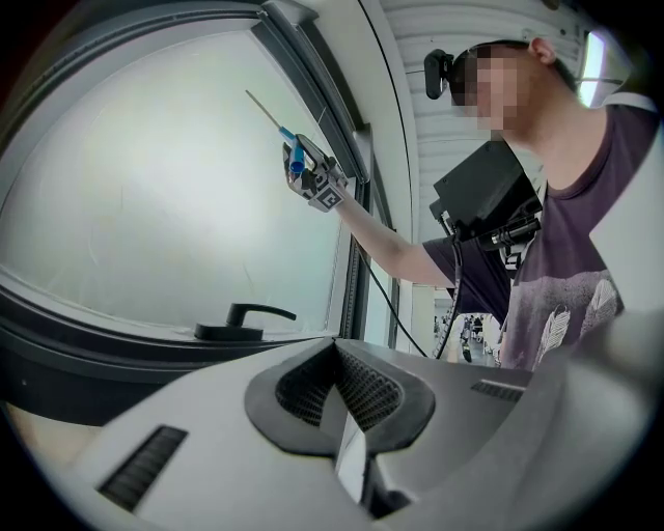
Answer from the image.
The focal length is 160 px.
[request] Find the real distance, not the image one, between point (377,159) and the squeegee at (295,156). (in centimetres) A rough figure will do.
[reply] 135
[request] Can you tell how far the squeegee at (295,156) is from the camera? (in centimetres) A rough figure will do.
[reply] 30
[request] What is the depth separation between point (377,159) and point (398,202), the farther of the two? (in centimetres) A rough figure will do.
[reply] 54
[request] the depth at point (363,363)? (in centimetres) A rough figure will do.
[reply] 7
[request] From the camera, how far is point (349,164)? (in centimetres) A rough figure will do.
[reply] 68
